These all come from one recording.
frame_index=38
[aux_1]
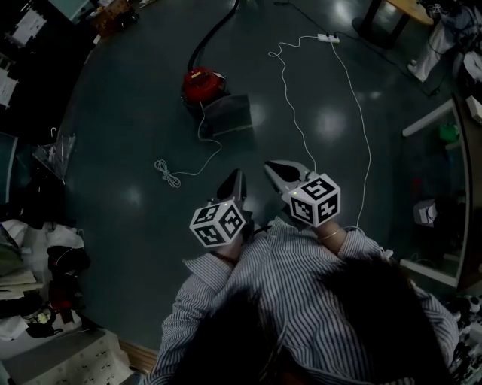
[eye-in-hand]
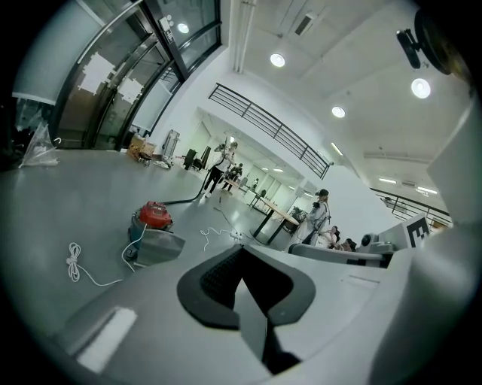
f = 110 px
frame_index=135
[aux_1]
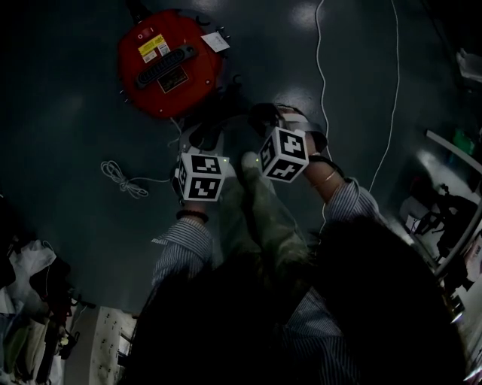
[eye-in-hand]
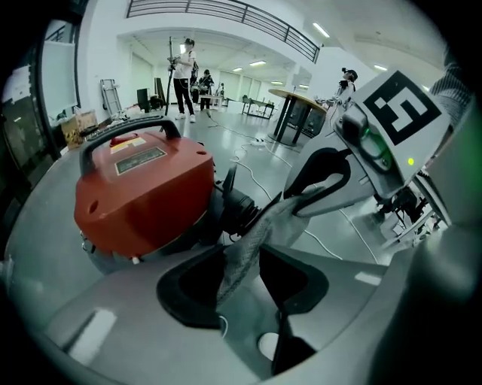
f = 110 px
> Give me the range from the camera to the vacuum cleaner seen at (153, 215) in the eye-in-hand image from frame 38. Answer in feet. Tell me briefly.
Roughly 2.1 feet.
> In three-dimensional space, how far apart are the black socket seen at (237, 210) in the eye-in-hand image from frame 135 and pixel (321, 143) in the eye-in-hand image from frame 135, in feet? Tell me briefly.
Around 0.5 feet, point to point.
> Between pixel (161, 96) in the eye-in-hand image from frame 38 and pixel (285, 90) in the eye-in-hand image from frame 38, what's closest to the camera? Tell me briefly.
That would be pixel (161, 96) in the eye-in-hand image from frame 38.
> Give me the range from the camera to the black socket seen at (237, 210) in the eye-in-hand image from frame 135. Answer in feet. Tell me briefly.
Estimated at 0.5 feet.
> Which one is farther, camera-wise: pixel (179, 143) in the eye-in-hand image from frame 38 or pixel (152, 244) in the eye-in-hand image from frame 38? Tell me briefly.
The farther one is pixel (179, 143) in the eye-in-hand image from frame 38.
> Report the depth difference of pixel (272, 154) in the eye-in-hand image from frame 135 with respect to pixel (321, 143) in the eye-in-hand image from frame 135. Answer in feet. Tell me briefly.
By about 3.9 feet.
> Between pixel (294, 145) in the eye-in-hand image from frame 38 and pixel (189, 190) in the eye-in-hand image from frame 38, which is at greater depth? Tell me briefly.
Pixel (294, 145) in the eye-in-hand image from frame 38 is more distant.
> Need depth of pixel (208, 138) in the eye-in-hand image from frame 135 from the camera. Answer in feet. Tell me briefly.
Estimated at 4.3 feet.
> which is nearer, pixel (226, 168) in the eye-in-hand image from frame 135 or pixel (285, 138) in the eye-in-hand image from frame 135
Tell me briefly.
That would be pixel (226, 168) in the eye-in-hand image from frame 135.
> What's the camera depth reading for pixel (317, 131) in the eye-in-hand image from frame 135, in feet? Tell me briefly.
9.4 feet, roughly.
